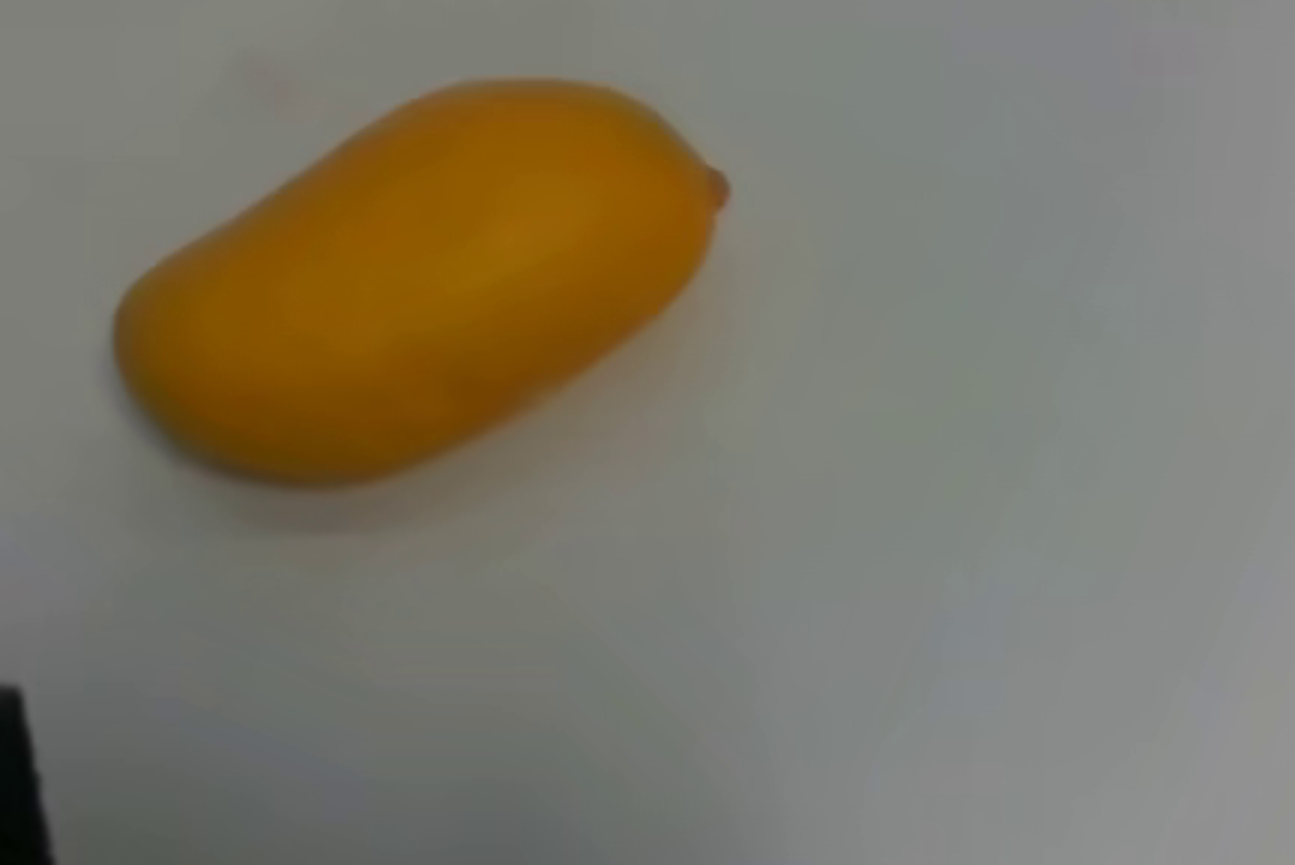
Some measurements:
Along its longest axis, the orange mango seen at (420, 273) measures 11.5 centimetres.
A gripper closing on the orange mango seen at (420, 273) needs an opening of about 6.3 centimetres.
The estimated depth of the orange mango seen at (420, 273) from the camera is 34.0 centimetres.
